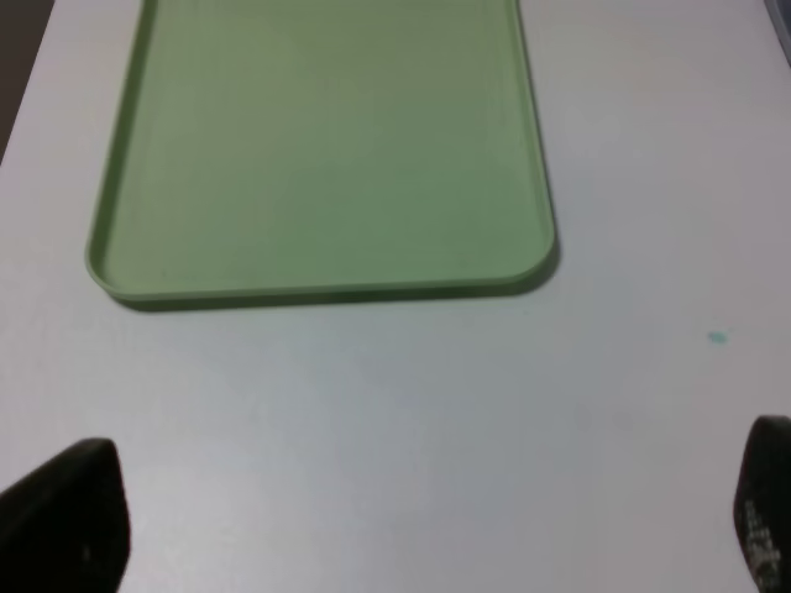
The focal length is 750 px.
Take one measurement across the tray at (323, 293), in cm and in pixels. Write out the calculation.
Physical size ≈ 27.2 cm
Opposite edges: (108, 155), (543, 155)
Size in pixels = 543 − 108 = 435 px
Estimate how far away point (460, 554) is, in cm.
34.7
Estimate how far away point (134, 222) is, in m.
0.45
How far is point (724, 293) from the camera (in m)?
0.42
